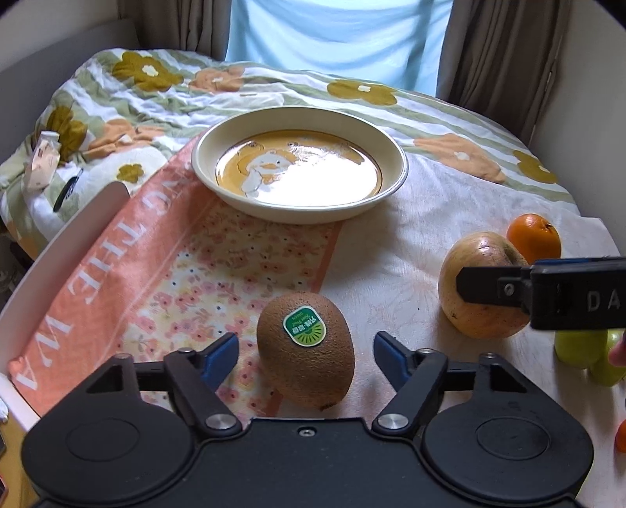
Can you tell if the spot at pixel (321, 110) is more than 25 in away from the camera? No
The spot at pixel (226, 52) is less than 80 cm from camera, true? No
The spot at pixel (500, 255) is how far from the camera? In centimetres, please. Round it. Approx. 15 cm
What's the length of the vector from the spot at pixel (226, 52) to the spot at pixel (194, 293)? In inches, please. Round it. Approx. 65 in
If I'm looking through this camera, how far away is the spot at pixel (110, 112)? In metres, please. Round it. Approx. 0.70 m
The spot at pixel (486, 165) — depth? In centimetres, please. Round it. Approx. 70 cm
